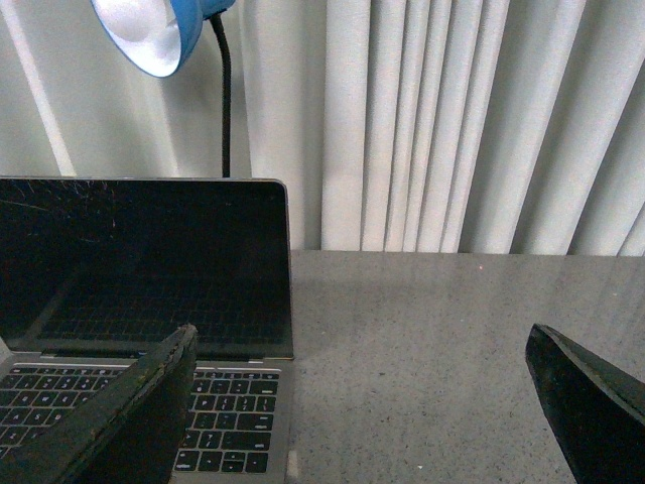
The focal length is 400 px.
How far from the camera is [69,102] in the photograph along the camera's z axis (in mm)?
519

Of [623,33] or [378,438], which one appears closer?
[378,438]

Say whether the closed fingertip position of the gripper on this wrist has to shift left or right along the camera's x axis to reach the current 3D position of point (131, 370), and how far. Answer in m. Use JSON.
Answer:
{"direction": "left", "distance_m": 0.046}

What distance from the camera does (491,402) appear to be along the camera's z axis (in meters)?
0.385

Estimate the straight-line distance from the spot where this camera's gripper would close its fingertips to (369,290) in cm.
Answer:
44.3

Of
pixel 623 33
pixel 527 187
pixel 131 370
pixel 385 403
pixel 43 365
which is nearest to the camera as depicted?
pixel 131 370

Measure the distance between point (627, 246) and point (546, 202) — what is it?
0.513 feet

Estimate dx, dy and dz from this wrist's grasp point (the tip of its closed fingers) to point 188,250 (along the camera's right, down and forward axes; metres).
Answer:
(-0.122, -0.019, 0.239)

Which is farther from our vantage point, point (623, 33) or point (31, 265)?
point (623, 33)

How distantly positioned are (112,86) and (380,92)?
36.4 cm

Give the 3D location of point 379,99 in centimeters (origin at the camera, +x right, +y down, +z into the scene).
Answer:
(6.9, -18.2, 49.3)

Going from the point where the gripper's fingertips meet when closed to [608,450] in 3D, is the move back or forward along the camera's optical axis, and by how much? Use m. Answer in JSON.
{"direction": "back", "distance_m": 0.024}

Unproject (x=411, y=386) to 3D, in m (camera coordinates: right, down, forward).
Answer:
(0.089, 0.140, 0.401)

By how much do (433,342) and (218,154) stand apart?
38.5 cm

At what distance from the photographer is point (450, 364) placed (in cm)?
42.7

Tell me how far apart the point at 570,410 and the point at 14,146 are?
0.735m

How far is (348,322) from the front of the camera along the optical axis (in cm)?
48.5

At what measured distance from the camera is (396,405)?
0.381 m

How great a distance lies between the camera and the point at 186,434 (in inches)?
13.62

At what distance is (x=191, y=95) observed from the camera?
20.38 inches

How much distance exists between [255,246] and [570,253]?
0.546m

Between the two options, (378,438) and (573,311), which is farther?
(573,311)

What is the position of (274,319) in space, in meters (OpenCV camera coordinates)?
(-0.047, 0.070, 0.387)

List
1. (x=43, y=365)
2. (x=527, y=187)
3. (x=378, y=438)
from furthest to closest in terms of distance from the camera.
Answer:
1. (x=527, y=187)
2. (x=43, y=365)
3. (x=378, y=438)

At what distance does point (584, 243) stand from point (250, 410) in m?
0.566

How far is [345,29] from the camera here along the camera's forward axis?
454 mm

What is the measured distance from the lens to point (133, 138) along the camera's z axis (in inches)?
23.60
